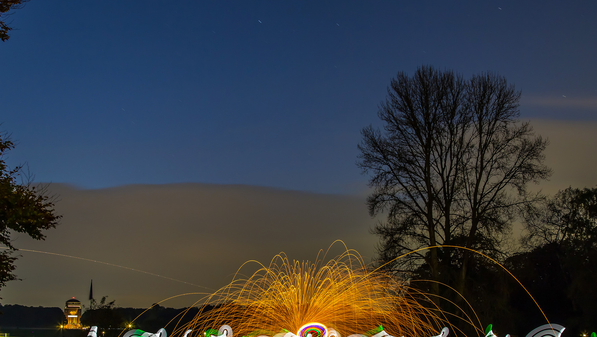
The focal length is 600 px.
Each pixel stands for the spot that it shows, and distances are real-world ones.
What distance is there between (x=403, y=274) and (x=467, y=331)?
418 centimetres

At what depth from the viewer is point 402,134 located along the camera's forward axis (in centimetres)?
3051

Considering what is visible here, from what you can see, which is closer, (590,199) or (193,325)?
(193,325)

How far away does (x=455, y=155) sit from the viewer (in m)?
30.0

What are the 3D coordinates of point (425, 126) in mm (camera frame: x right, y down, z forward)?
(6361, -2074, 30224)

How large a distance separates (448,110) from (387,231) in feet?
22.3

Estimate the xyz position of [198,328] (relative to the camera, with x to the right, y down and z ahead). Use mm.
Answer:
(-3798, 6105, 22731)

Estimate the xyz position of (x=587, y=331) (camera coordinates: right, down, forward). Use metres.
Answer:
(18.03, 10.15, 37.35)

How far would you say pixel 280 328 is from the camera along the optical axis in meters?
22.0

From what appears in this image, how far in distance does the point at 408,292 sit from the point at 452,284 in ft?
13.0

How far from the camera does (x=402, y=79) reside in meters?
30.9

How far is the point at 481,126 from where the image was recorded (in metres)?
30.2

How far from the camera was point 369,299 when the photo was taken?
22.7 meters

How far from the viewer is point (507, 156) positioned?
1171 inches

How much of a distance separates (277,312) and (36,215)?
13151 millimetres

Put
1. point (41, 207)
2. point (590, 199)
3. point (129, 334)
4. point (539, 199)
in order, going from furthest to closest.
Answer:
point (590, 199) > point (539, 199) > point (129, 334) > point (41, 207)

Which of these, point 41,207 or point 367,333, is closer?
point 41,207

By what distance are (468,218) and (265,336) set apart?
13.2 m

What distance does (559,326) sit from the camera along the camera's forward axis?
1990 centimetres

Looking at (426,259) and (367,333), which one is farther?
(426,259)

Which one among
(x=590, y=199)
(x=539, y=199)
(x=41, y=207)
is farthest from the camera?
(x=590, y=199)

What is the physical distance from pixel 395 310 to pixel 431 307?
6.92 meters

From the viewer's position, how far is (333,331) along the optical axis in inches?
830
